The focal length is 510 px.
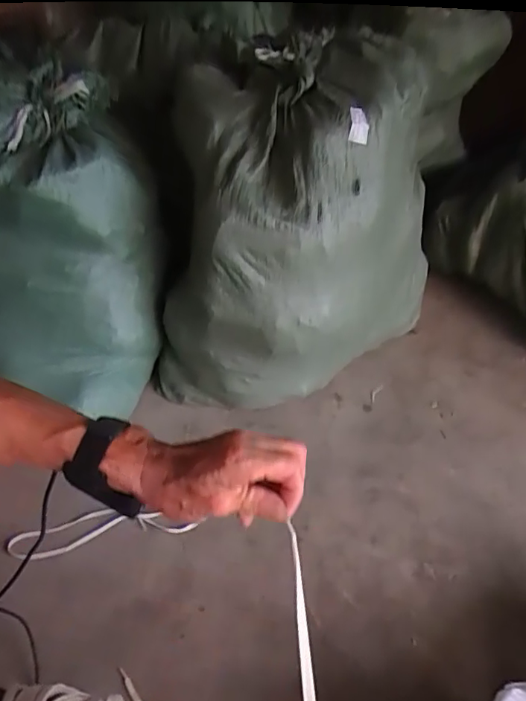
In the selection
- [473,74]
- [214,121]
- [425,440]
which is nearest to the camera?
[214,121]

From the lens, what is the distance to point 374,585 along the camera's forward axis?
3.139 feet

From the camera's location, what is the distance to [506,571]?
0.977 m

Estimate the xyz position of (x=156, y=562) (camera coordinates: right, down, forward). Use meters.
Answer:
(-0.198, 0.392, 0.947)

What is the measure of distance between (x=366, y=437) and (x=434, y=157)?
1.063 m

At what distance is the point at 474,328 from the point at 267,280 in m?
0.842

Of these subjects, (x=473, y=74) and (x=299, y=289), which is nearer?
(x=299, y=289)

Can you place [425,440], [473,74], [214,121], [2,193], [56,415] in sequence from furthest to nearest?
[473,74] > [425,440] > [2,193] > [214,121] > [56,415]

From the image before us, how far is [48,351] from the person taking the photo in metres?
1.117

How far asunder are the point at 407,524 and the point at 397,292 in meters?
0.498

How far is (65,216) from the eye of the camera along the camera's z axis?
0.992 metres

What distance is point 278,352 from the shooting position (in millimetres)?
1048

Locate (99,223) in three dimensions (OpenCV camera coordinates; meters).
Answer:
(-0.344, -0.267, 1.078)

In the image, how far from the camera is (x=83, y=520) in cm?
99.6

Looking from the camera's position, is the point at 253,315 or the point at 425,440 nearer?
the point at 253,315

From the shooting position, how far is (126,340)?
111.5cm

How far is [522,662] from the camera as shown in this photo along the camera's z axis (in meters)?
0.843

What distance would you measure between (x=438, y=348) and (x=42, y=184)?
3.498 feet

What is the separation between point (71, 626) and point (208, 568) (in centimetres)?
24.2

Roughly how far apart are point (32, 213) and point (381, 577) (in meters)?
0.978

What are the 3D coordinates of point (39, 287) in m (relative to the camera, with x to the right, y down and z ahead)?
(-0.463, -0.130, 1.059)

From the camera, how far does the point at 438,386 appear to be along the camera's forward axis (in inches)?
51.47

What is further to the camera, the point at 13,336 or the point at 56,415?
the point at 13,336
